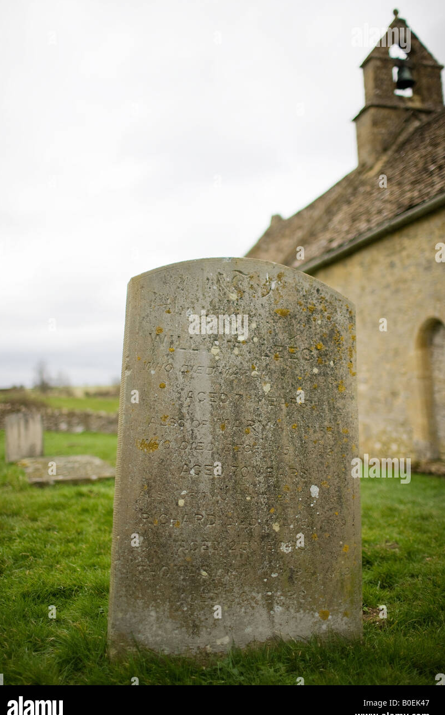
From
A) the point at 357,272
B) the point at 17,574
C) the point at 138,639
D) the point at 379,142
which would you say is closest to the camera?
the point at 138,639

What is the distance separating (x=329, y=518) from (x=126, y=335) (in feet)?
5.57

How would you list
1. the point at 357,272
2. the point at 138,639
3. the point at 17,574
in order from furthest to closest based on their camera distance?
the point at 357,272 → the point at 17,574 → the point at 138,639

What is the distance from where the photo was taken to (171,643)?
250cm

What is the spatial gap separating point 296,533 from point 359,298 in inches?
363

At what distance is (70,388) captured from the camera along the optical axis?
3031 cm

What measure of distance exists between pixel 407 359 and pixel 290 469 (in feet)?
26.2

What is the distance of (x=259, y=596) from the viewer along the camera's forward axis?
8.54 feet

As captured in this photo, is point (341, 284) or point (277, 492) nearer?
point (277, 492)

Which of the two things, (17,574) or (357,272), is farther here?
(357,272)

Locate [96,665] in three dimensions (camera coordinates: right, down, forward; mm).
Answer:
(-666, 1628, 2371)

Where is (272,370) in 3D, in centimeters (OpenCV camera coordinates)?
(31, 8, 279)

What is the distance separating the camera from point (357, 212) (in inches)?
479

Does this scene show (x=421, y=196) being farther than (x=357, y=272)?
No

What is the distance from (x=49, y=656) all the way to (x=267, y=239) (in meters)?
19.0

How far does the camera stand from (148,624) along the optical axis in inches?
97.6

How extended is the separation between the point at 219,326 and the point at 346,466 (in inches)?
47.9

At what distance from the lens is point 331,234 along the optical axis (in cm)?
1249

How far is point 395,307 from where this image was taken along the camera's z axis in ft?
33.0

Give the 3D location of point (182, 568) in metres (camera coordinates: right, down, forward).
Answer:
(-0.23, 1.19, 2.51)

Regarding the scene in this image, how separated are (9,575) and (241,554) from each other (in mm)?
2098

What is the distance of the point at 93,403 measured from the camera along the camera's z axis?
1002 inches

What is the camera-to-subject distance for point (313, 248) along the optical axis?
12.9m
